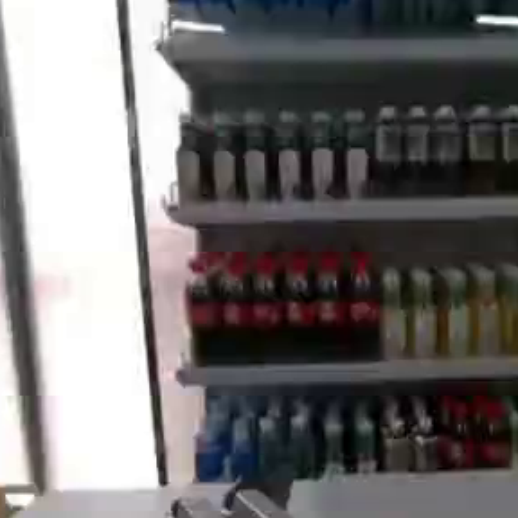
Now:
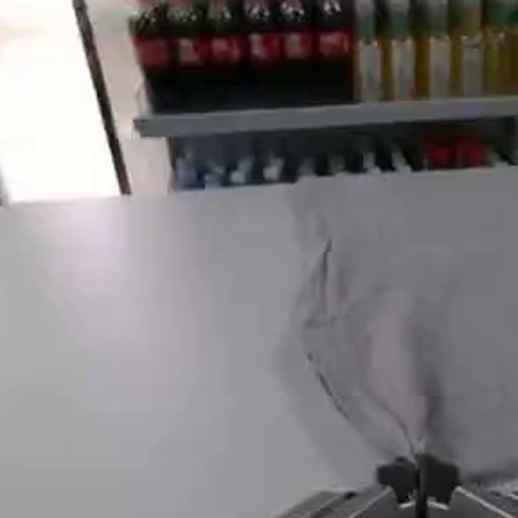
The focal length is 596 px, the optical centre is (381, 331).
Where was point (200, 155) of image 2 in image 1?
[234, 397]
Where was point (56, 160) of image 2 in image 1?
[100, 392]
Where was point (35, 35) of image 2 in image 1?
[103, 286]
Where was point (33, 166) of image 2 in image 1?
[78, 396]
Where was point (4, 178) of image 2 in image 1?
[49, 407]
